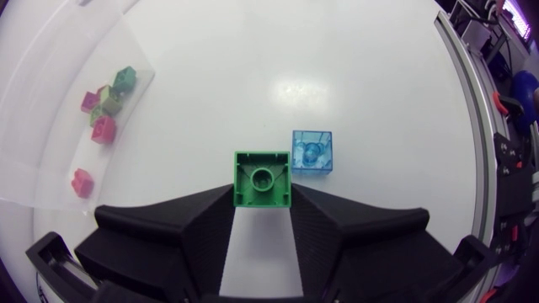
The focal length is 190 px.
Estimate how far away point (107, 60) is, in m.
0.151
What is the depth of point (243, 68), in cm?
21.3
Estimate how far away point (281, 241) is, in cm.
13.9
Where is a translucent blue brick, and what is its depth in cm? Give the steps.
Location: (312, 142)
Edge pixels: (312, 131), (312, 173)
Size in pixels = 173 − 131 = 42 px
Physical size ≈ 3.3 cm
Distance = focal length × physical size / size in pixels = 190 × 3.3 / 42 = 14.9 cm
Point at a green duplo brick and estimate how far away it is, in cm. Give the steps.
Location: (263, 186)
Edge pixels: (262, 152), (262, 207)
Size in pixels = 207 − 152 = 55 px
Physical size ≈ 3.1 cm
Distance = focal length × physical size / size in pixels = 190 × 3.1 / 55 = 10.7 cm
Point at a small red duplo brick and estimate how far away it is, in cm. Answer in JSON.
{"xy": [104, 133], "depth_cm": 17.8}
